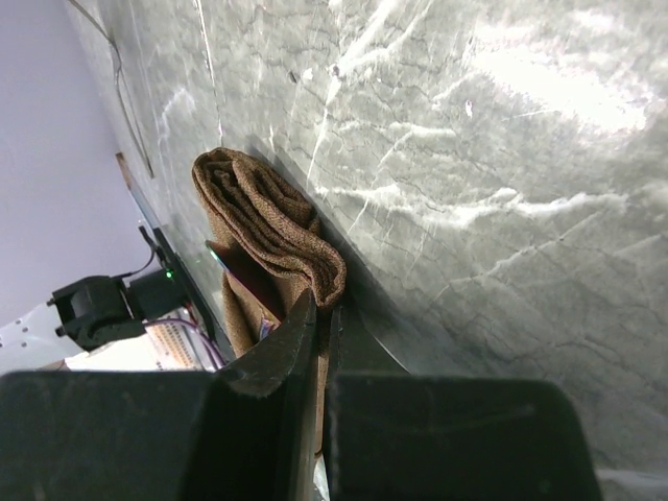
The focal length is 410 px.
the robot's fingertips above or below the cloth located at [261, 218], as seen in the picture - Below
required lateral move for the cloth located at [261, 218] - Left
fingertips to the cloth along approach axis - 1.0 in
